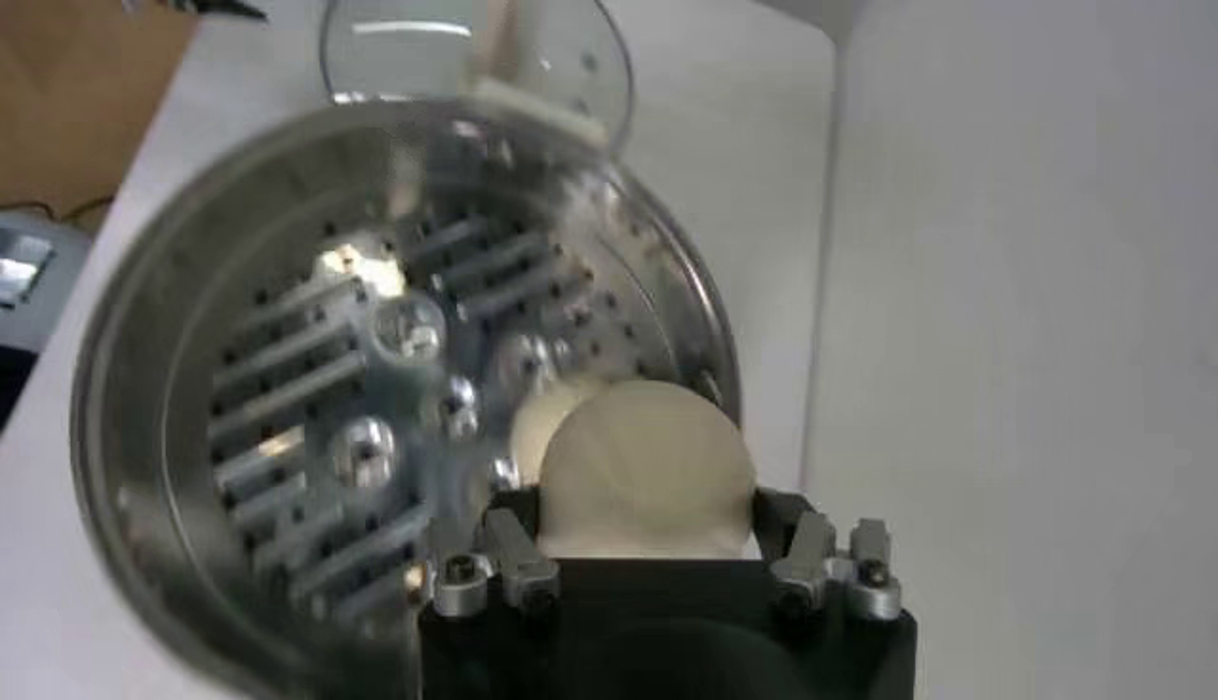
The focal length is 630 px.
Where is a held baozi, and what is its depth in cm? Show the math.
Location: (648, 470)
Edges: (537, 469), (752, 469)
Size in pixels = 752 - 537 = 215 px
Actual size ≈ 8.0 cm
Depth = focal length × actual size / size in pixels = 630 × 8.0 / 215 = 23.4 cm
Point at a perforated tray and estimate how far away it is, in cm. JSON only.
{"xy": [322, 438], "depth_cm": 34.0}
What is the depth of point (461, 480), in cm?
35.5
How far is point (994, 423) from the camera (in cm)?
39.9
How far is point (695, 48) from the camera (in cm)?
66.8
